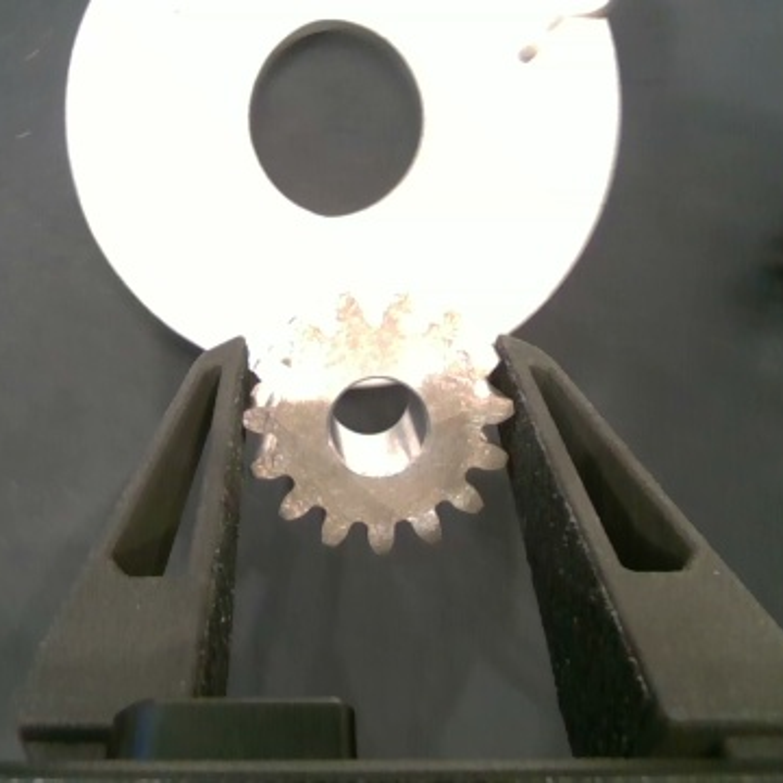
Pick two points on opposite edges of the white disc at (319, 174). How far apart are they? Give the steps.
True size ≈ 13.9 cm
Edges: (75, 174), (610, 174)
Size in the image = 610 - 75 = 535 px
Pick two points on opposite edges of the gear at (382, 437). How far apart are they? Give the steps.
True size ≈ 3.8 cm
Edges: (309, 322), (438, 526)
Size in the image = sqrt((438 - 309)^2 + (526 - 322)^2) = 241 px
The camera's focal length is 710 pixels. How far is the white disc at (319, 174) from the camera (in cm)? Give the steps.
Depth = focal length * true size / size in the image = 710 * 13.9 / 535 = 18.4 cm
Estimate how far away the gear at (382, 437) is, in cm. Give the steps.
Depth = focal length * true size / size in the image = 710 * 3.8 / 241 = 11.2 cm
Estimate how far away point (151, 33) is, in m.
0.178
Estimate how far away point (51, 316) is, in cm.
19.2
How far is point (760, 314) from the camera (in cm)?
19.1
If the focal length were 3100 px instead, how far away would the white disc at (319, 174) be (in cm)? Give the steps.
Depth = focal length * true size / size in the image = 3100 * 13.9 / 535 = 80.5 cm
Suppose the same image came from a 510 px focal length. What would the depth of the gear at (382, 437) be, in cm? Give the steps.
Depth = focal length * true size / size in the image = 510 * 3.8 / 241 = 8.0 cm
